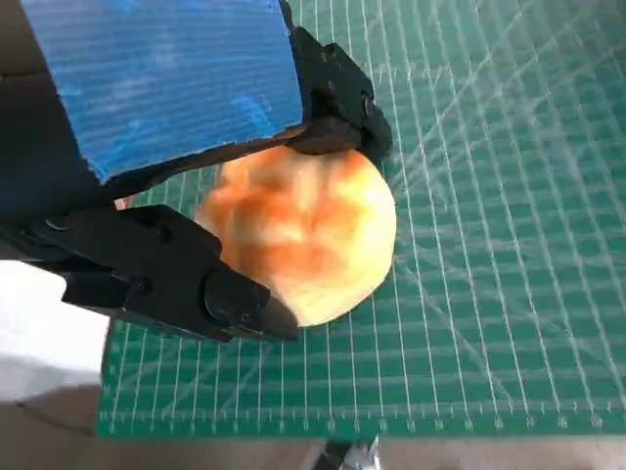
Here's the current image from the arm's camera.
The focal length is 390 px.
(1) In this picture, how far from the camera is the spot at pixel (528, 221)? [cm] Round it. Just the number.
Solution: 15
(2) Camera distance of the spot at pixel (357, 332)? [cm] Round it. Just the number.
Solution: 15
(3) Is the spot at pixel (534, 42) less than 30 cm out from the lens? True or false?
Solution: true
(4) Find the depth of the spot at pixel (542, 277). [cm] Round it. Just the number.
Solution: 14
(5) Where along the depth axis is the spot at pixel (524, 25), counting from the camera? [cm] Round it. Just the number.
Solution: 18
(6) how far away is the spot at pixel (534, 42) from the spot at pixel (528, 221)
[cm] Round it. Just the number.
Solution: 9
